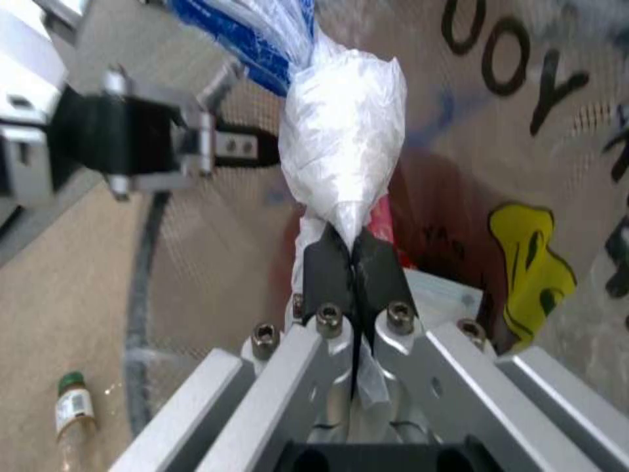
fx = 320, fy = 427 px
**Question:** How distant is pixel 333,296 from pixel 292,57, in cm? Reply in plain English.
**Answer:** Pixel 292,57 and pixel 333,296 are 7.4 centimeters apart.

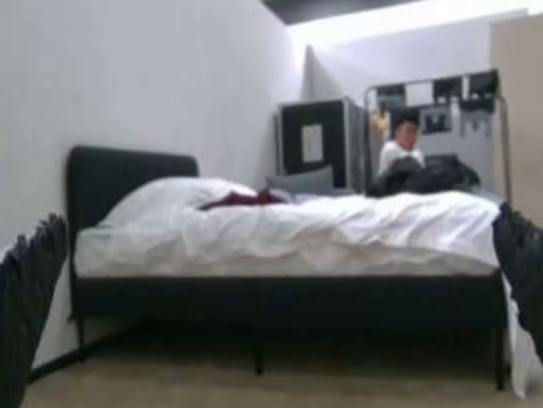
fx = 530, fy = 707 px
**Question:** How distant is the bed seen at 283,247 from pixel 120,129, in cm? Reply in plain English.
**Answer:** Pixel 120,129 and the bed seen at 283,247 are 132.0 centimeters apart.

